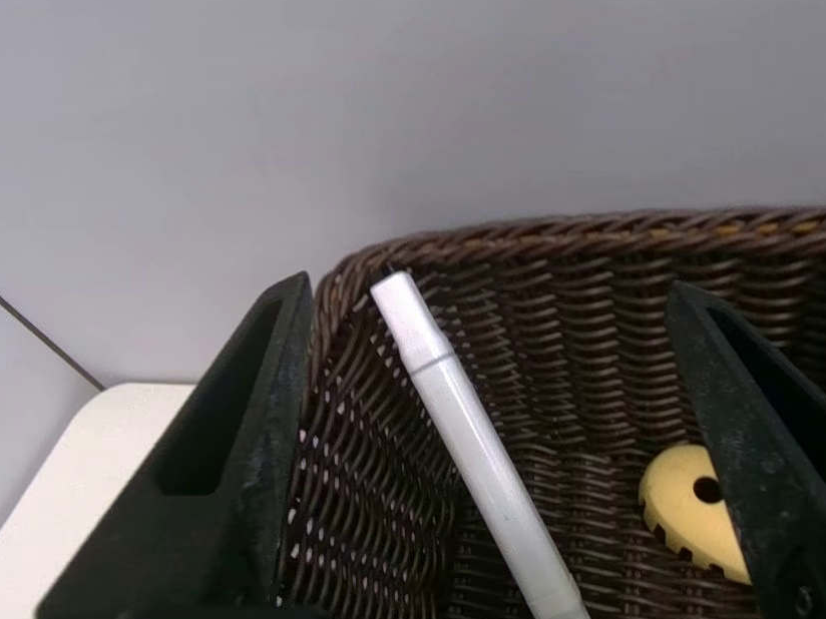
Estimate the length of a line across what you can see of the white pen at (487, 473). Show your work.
Actual span ≈ 1.7 cm
Endpoints: (466, 485), (512, 461)
Apparent span = sqrt((512 - 466)^2 + (485 - 461)^2) = 52 px
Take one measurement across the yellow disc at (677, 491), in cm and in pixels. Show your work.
Actual span ≈ 4.1 cm
Endpoints: (663, 450), (704, 569)
Apparent span = sqrt((704 - 663)^2 + (569 - 450)^2) = 126 px
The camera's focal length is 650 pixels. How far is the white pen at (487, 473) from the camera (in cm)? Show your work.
Distance from the camera = focal length * actual span / apparent span = 650 * 1.7 / 52 = 21.2 cm
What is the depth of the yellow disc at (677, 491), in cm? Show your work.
Distance from the camera = focal length * actual span / apparent span = 650 * 4.1 / 126 = 21.2 cm
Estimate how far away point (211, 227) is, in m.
0.263
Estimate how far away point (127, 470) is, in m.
0.345
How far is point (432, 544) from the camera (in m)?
0.246
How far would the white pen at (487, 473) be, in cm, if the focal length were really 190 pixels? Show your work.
Distance from the camera = focal length * actual span / apparent span = 190 * 1.7 / 52 = 6.2 cm
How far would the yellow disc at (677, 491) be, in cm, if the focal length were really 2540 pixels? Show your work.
Distance from the camera = focal length * actual span / apparent span = 2540 * 4.1 / 126 = 82.7 cm
